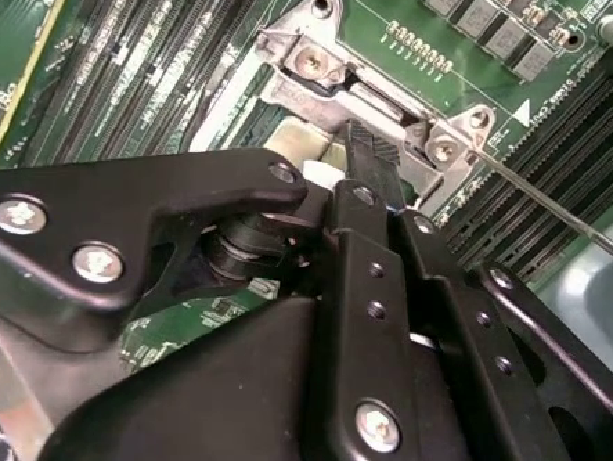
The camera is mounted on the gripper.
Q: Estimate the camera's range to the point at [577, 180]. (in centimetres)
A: Approx. 17 cm
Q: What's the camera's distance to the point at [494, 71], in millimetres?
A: Approx. 149 mm
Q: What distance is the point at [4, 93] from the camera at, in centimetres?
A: Approx. 15 cm
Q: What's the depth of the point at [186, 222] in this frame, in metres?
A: Approx. 0.10 m
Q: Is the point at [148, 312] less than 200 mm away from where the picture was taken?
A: Yes
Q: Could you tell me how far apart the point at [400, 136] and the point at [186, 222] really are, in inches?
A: Approx. 3 in
